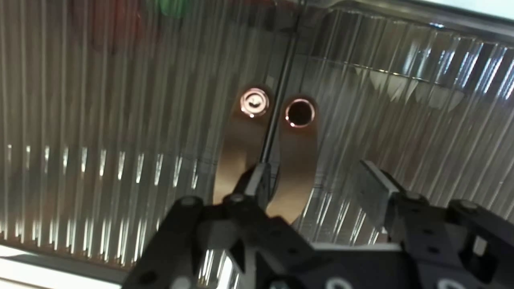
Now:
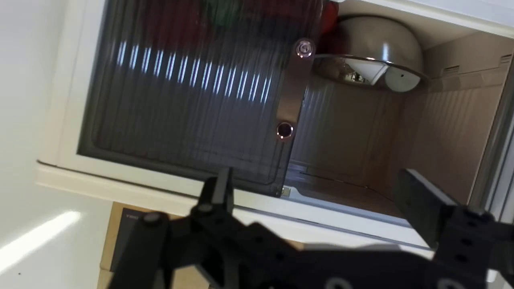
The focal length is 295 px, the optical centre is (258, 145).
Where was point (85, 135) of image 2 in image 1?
out of view
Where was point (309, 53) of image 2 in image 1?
[264, 108]
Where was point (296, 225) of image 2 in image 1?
out of view
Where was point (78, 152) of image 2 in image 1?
out of view
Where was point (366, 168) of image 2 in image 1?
hidden
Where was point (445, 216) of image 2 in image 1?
on the gripper
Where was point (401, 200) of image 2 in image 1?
on the gripper
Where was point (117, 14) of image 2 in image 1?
out of view
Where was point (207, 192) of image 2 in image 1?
on the gripper
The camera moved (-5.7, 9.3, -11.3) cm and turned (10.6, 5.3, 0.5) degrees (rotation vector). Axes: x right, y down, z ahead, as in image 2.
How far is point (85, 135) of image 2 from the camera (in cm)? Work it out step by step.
In image 1: out of view, so can't triangulate
Estimated depth ≈ 27.4 cm
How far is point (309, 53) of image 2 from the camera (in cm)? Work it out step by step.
In image 1: (264, 108)
Lens distortion: small
Corrected for the turn = (264, 108) rotated by (-10.6, -5.3, -0.5) degrees = (237, 163)
Parallax in y = 163 − 53 = 110 px
Pixels from centre = 163 − 145 = 18 px
Depth = (focal length × move down − pixels from centre × move ahead) ÷ parallax = (295 × 9.3 − 18 × (-11.3)) ÷ 110 = (2743.5 − (-203.4)) ÷ 110 = 2946.9 ÷ 110 = 26.8 cm
